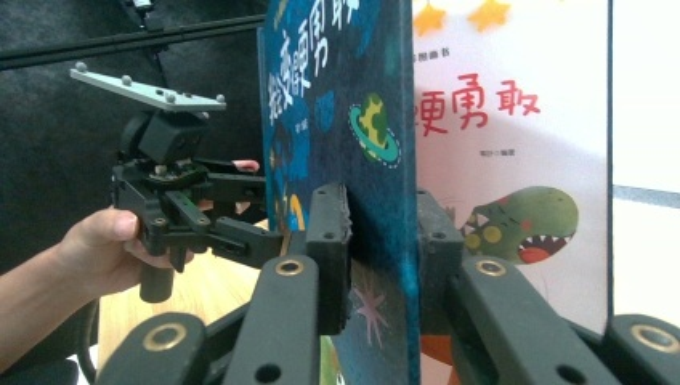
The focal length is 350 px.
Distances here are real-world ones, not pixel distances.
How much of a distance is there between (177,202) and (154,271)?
0.286 ft

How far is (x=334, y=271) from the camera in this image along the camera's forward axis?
79 mm

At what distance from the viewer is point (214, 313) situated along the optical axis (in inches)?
16.16

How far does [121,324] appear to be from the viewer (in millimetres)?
436

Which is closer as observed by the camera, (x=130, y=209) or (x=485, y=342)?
(x=485, y=342)

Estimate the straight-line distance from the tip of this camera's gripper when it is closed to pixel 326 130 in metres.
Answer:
0.05

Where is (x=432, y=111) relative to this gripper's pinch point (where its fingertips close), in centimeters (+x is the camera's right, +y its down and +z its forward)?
(2.8, -4.1, 2.6)

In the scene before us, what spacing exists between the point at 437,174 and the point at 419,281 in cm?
7.7

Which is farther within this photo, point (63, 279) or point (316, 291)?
point (63, 279)

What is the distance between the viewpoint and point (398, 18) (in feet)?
0.24

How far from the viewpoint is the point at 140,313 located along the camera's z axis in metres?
0.45

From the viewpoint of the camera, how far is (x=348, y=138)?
10.8cm

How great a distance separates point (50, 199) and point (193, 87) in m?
0.55

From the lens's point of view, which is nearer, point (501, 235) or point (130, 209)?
point (501, 235)

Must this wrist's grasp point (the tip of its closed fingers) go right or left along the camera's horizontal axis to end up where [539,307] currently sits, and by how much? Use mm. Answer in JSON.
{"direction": "right", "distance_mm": 26}

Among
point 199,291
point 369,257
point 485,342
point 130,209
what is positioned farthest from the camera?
point 199,291

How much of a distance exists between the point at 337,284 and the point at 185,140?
19.3cm

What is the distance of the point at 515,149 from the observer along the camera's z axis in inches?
5.09

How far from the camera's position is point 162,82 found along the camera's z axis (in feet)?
3.78

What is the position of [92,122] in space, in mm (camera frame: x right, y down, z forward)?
(-758, -218, 1063)

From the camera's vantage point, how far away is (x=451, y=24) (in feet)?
0.41

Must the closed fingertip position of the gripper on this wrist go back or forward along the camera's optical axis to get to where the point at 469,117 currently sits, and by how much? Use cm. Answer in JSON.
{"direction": "forward", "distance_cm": 2.1}

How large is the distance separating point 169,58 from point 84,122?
331 mm

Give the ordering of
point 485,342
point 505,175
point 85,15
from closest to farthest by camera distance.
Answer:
point 485,342
point 505,175
point 85,15

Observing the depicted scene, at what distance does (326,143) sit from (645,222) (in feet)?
1.39

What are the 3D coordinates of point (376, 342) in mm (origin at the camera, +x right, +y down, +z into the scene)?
(10, 40, 94)

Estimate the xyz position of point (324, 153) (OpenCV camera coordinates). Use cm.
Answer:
(-0.6, -1.7, 14.8)
